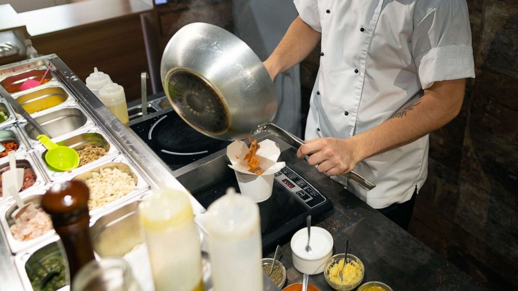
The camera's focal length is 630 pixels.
Out of the pepper grinder at (70, 221) and the stainless steel food pan at (79, 144), which one is the farther away? Answer: The stainless steel food pan
Which sits closer to the camera, the stainless steel wok at (223, 86) or the bottle cap at (165, 209), in this frame? Answer: The bottle cap
Tell me the distance between the food tray at (111, 164) and the bottle cap at (165, 209). Use m. Answer: About 0.505 m
For a 0.06 m opening, is the white takeout box at (252, 179) narrow enough? Yes or no? Answer: No
